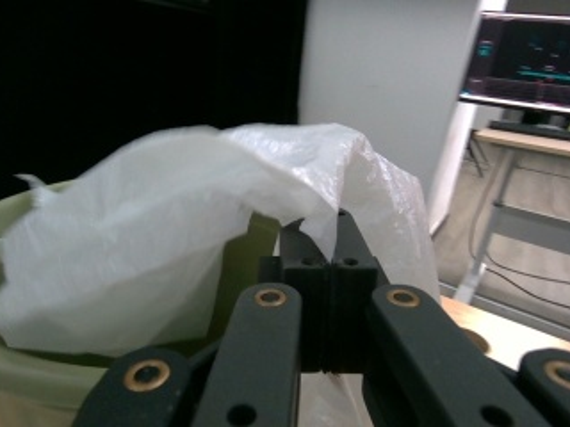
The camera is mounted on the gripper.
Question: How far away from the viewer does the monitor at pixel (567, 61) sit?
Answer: 1.47m

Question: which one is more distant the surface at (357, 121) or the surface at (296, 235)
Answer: the surface at (357, 121)

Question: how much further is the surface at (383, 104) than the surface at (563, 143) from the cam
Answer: 0.39m

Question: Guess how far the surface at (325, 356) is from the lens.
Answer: 0.08m

